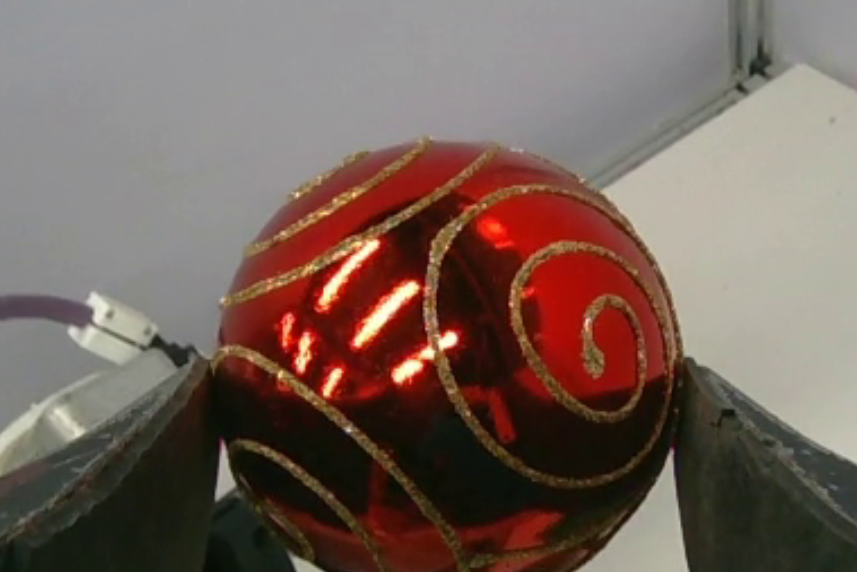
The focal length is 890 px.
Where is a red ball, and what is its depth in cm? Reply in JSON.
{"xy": [448, 356], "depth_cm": 11.5}
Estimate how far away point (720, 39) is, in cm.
85.8
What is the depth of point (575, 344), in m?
0.120
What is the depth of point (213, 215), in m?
0.661
